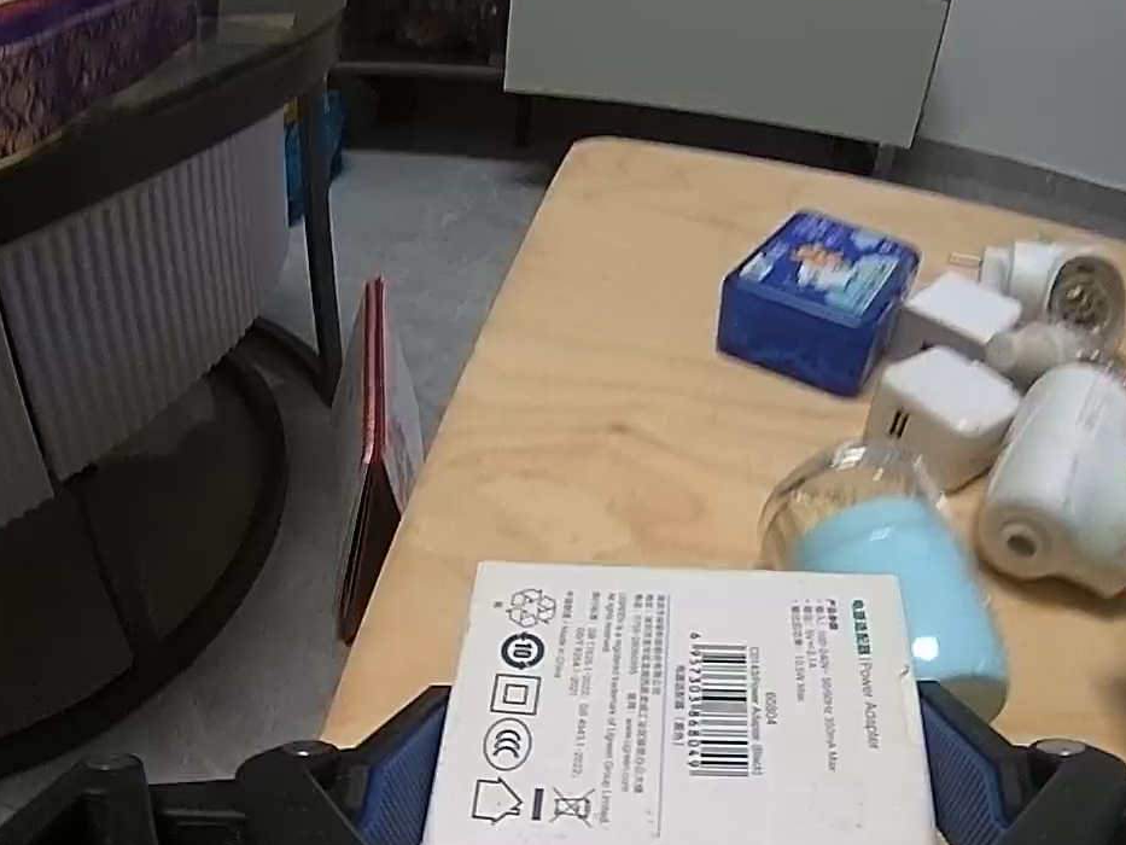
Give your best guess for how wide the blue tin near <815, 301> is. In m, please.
roughly 0.060 metres
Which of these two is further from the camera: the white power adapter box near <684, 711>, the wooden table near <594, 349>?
the wooden table
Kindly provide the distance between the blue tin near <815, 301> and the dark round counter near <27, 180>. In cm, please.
roughly 32.4 centimetres
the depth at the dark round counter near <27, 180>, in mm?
roughly 282 millimetres
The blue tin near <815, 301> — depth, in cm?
roughly 31.0 centimetres
